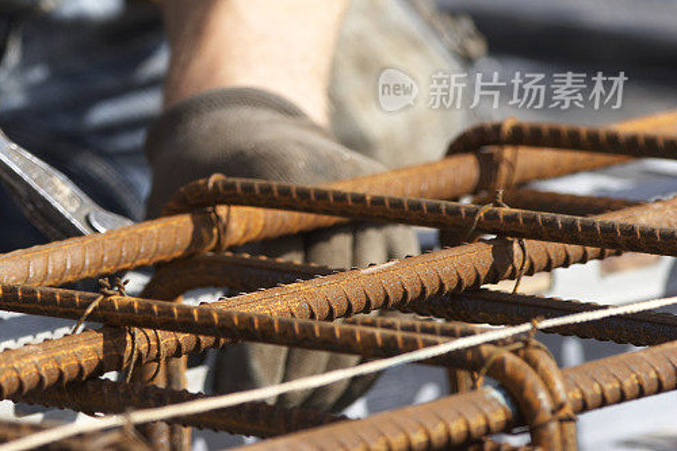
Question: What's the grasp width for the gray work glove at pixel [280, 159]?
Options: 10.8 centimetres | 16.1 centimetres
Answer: 10.8 centimetres

